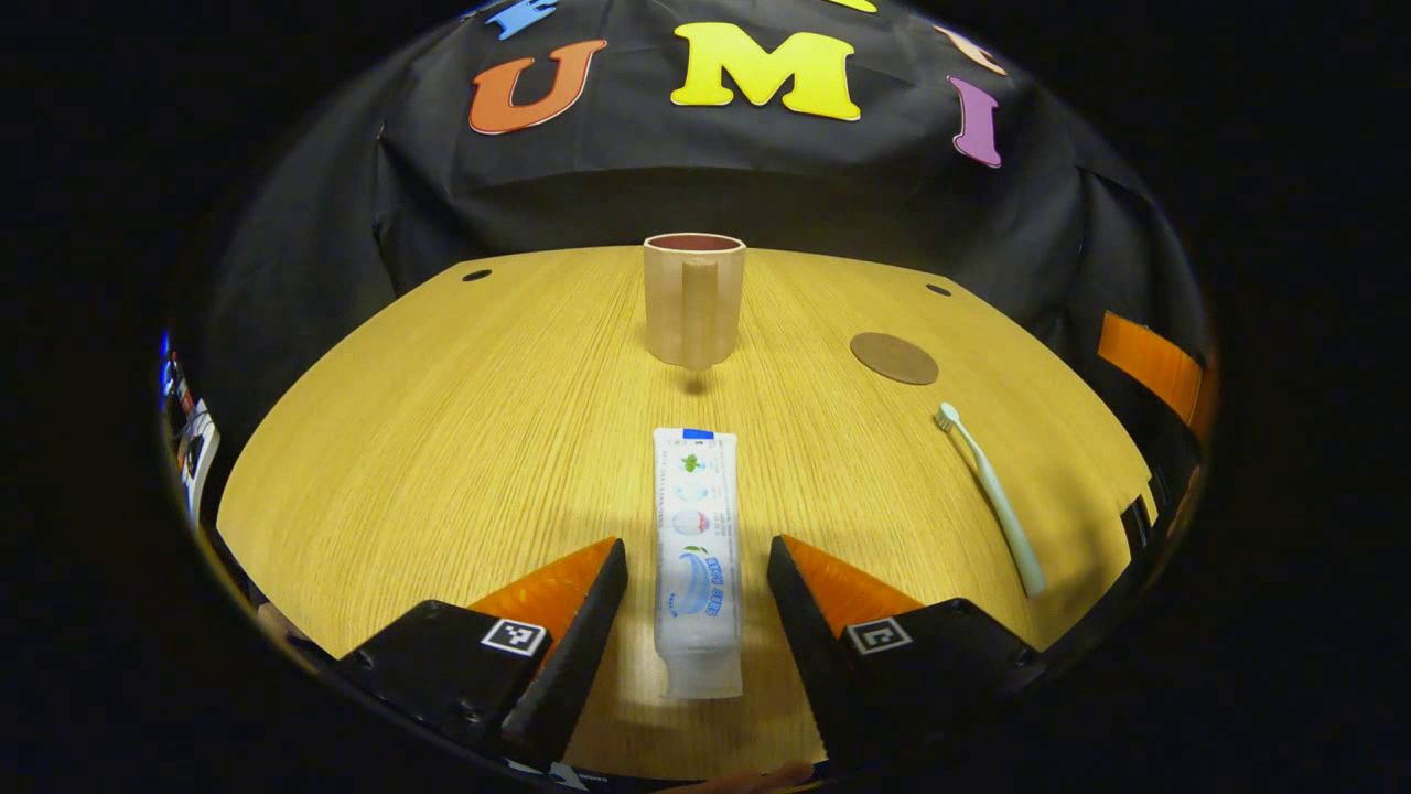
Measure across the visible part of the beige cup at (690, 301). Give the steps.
True size ≈ 6.9 cm
Endpoints: (644, 296), (740, 307)
Apparent size = √((740 − 644)² + (307 − 296)²) = 97 px
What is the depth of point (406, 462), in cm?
16.9
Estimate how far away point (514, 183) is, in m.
0.441
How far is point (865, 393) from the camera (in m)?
0.255
